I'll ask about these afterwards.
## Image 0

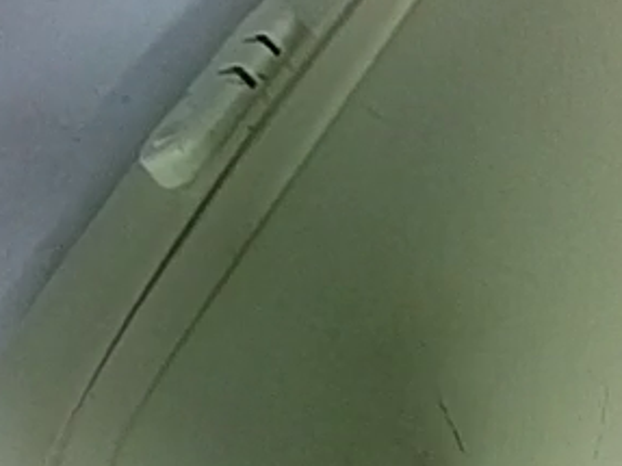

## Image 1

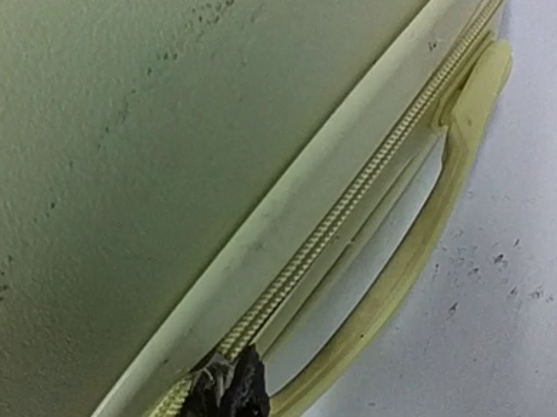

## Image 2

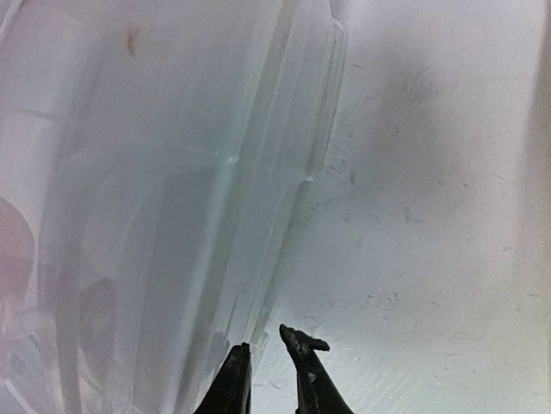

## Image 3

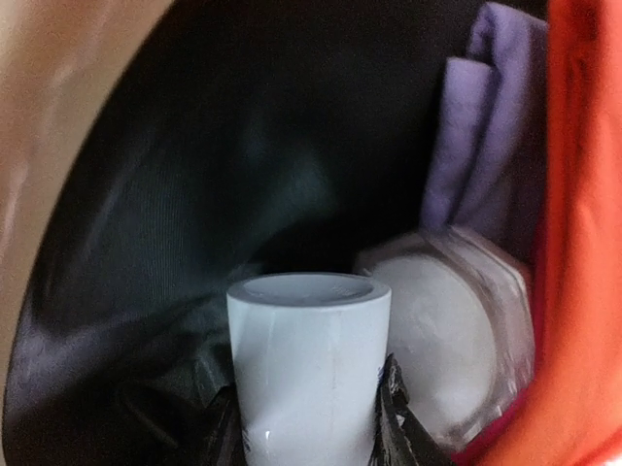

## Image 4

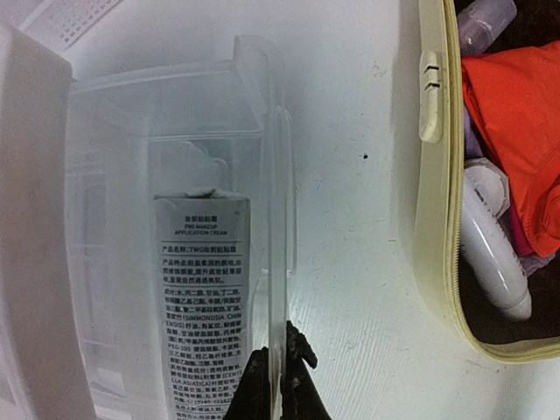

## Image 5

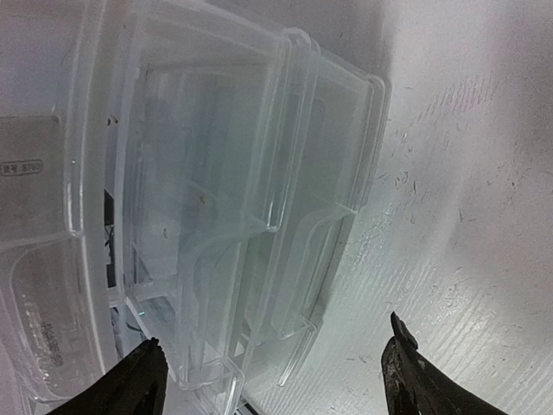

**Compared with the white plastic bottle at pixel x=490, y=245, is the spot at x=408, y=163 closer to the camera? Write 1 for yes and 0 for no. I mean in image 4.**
0

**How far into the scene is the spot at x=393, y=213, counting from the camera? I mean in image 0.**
Estimated at 172 millimeters.

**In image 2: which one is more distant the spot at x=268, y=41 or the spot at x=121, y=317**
the spot at x=121, y=317

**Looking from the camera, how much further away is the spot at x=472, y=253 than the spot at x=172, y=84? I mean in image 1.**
Around 163 millimeters deeper.

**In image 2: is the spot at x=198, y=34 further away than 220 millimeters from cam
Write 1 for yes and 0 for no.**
0

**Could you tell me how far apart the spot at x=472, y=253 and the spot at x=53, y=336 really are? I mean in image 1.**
Close to 206 millimeters.

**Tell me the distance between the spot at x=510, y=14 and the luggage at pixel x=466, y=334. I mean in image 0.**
102 millimeters or so.

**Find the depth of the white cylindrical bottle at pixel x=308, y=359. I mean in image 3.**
Roughly 67 millimeters.

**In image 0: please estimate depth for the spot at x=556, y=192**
That's 168 millimeters.

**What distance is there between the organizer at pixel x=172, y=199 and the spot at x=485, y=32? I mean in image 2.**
Just about 176 millimeters.

